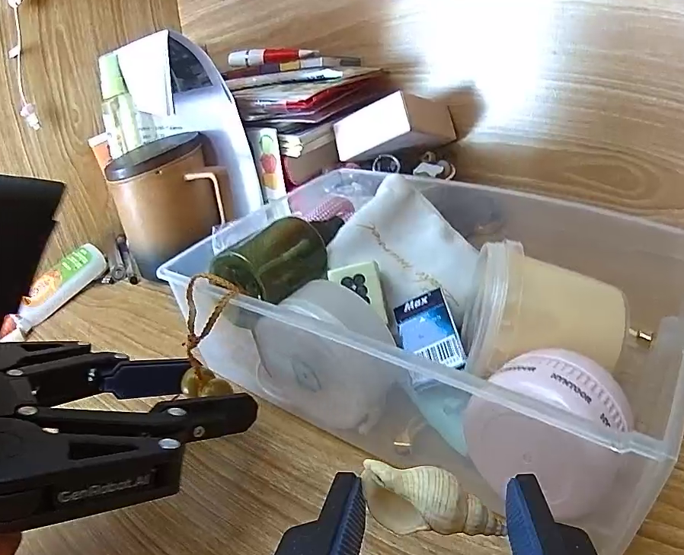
**Please determine how far apart the spot at pixel (x=462, y=263) and the spot at pixel (x=548, y=322) are. Give it in cm.**
about 7.8 cm

**Which sits in front relative to the camera, the spot at pixel (x=493, y=276) or the spot at pixel (x=531, y=406)?**
the spot at pixel (x=531, y=406)

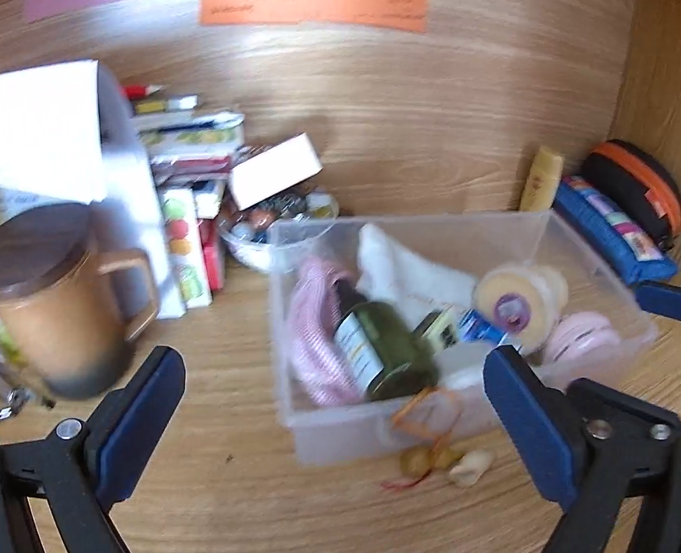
**Please determine how far apart the spot at pixel (x=243, y=486) and the spot at pixel (x=160, y=452) are. Give it in cm.**
about 5.8 cm

**Which sits in front relative to the camera, the spot at pixel (x=160, y=452) or the spot at pixel (x=497, y=0)?**
the spot at pixel (x=160, y=452)

